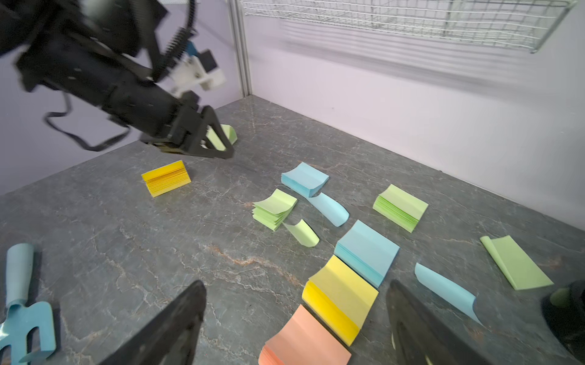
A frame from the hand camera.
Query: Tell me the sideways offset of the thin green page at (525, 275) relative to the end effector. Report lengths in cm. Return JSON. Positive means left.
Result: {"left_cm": -35.0}
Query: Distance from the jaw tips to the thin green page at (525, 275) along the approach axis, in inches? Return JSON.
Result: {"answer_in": 6.1}
